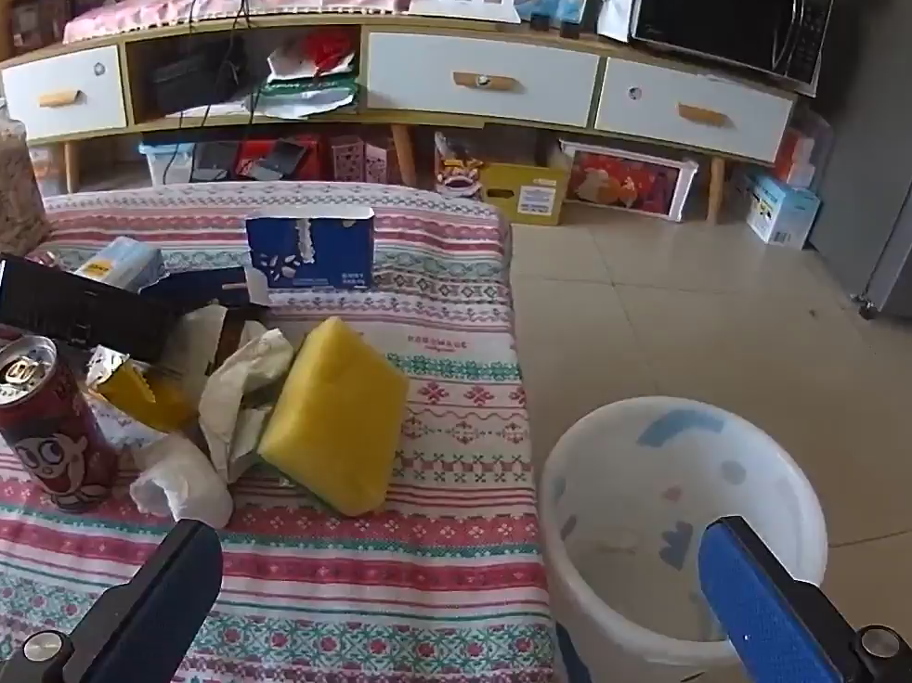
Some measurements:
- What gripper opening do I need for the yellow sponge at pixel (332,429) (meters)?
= 0.063
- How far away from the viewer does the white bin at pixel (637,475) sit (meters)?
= 0.412
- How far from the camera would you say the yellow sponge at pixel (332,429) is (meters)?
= 0.255
